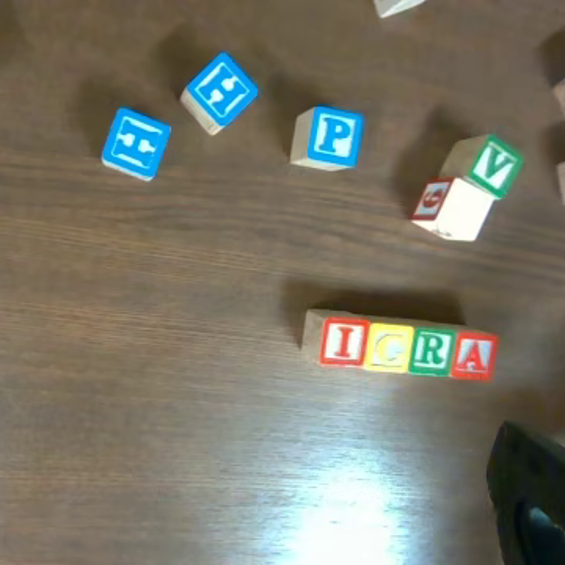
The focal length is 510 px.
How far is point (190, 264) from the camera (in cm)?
31.9
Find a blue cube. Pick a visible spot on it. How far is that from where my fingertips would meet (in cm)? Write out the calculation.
Where the fingertips would meet: at (202, 463), depth ≈ 9.5 cm
Blue cube: at (138, 134), depth ≈ 27.5 cm
Ahead = object depth - fingertip depth = 27.5 - 9.5 = 18.0 cm
Right of the fingertips ≈ -3.6 cm
Down from the fingertips ≈ -11.4 cm
Straight-line distance = sqrt(ahead^2 + right^2 + down^2) = sqrt(18.0^2 + (-3.6)^2 + (-11.4)^2) = 21.6 cm
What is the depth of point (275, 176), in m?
0.322
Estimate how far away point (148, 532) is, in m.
0.337
